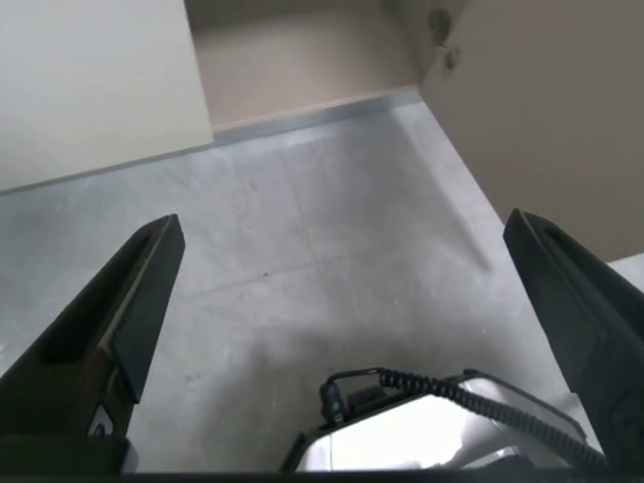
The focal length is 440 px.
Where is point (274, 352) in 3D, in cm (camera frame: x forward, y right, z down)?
(73.7, -8.1, 18.8)

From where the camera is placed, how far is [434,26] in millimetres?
698

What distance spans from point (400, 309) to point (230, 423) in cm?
35.0

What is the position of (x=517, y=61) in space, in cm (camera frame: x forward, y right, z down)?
(56.1, 25.0, -23.1)

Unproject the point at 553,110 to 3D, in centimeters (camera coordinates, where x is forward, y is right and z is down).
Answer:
(53.9, 28.5, -16.1)

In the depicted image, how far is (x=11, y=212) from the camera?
2.390 feet

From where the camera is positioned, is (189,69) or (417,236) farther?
(417,236)

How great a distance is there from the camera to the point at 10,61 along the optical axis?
1.482 feet

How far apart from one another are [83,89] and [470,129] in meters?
0.555

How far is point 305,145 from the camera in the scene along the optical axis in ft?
2.764

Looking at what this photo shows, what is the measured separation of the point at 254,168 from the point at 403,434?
0.525m

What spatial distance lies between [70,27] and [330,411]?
50.0 cm

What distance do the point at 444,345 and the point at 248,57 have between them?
0.614m

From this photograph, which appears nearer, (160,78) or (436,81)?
(160,78)

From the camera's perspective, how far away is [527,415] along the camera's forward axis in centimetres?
50.7

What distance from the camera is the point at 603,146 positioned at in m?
0.495

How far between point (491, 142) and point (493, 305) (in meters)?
0.317

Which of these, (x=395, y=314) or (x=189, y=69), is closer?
(x=189, y=69)

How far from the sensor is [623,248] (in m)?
0.515

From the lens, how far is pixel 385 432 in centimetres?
50.1

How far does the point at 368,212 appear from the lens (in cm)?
82.9
